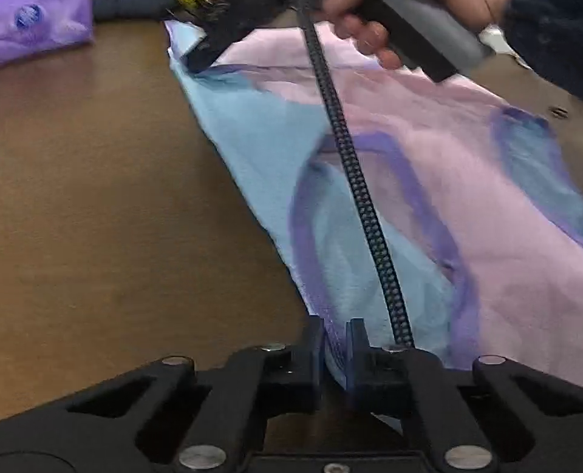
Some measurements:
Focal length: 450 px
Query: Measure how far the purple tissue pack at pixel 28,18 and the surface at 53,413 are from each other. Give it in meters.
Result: Approx. 0.452 meters.
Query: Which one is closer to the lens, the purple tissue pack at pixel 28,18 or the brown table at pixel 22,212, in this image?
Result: The brown table.
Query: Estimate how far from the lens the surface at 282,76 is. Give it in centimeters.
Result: Approx. 35.1 centimeters.
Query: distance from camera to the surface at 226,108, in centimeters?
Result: Approx. 30.2 centimeters.
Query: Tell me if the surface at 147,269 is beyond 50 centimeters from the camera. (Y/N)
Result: N.
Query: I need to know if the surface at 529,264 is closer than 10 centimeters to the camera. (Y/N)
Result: N.
